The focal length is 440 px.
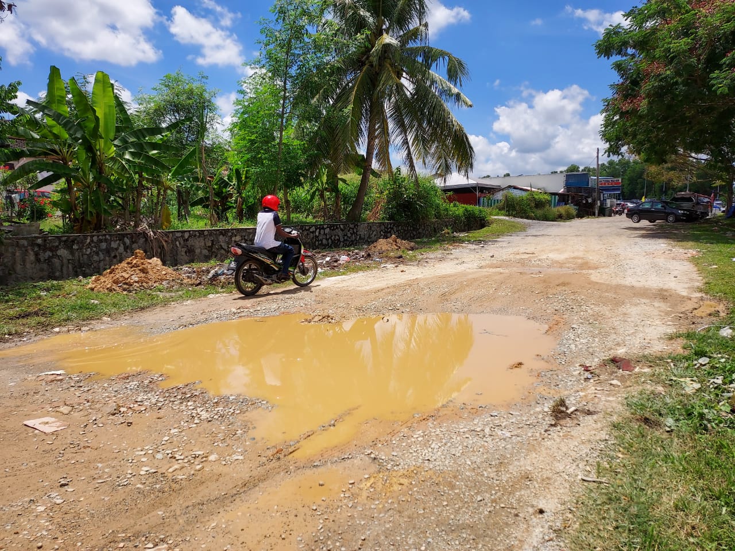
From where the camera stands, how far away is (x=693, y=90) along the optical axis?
1442 cm

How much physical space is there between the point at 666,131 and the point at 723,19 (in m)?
4.81

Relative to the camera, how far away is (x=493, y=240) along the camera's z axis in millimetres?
17484

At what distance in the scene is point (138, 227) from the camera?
34.5 ft

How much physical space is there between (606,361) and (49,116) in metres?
10.2

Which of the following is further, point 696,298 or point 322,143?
point 322,143

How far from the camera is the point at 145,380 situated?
4.26 metres

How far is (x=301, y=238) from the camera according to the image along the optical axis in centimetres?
1277

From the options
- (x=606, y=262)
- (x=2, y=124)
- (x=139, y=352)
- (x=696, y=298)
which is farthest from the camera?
(x=606, y=262)

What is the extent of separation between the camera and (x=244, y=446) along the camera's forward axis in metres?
3.07

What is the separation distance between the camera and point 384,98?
14.6 m

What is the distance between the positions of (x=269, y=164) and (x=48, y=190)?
18959 mm

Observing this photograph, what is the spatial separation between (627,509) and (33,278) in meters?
9.41

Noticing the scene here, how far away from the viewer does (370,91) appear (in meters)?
14.7

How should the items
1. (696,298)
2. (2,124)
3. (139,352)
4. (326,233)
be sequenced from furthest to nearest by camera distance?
(326,233), (2,124), (696,298), (139,352)

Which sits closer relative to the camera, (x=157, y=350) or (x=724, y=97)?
(x=157, y=350)

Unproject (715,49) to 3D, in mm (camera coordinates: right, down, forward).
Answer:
(10995, -7163, 14008)

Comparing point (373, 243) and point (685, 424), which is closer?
point (685, 424)

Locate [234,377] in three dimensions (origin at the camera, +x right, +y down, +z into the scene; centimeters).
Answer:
(-131, 101, 437)

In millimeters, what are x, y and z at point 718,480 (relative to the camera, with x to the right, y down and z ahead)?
(1863, 1091, 2354)

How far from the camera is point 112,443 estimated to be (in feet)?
10.2

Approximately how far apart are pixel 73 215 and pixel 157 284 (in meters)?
3.41

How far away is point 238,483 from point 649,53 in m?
19.8
